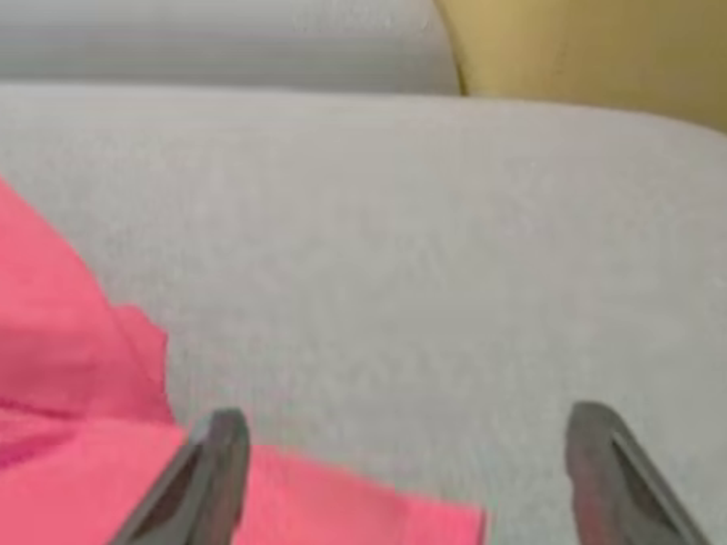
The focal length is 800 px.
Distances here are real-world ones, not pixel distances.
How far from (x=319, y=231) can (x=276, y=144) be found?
75mm

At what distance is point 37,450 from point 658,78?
1.703 ft

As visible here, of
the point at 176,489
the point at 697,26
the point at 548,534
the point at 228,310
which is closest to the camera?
the point at 176,489

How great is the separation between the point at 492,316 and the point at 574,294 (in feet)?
0.128

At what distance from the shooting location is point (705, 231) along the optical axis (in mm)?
352

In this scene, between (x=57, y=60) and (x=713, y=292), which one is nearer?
(x=713, y=292)

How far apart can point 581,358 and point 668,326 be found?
4.6cm

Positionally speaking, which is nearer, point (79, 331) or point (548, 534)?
point (79, 331)

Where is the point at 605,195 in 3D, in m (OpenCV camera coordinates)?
(0.110, -0.034, 0.363)

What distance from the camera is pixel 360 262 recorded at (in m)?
0.293

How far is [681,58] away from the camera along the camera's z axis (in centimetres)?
56.0

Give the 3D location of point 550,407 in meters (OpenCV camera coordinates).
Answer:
(0.059, 0.042, 0.244)

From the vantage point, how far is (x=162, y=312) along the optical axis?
10.11 inches

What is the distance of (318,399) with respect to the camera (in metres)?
0.234

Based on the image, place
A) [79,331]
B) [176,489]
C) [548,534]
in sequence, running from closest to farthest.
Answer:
[176,489], [79,331], [548,534]

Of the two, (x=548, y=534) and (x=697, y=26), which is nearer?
(x=548, y=534)

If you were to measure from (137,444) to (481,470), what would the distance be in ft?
0.332

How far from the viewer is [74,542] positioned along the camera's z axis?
138 mm

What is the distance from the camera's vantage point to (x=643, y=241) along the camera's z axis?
0.335 m

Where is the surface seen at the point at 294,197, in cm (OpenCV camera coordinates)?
(-2.7, -2.9, 32.5)

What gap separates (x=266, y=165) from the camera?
344 mm

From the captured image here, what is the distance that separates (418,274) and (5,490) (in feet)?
0.561

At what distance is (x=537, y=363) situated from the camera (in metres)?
0.260
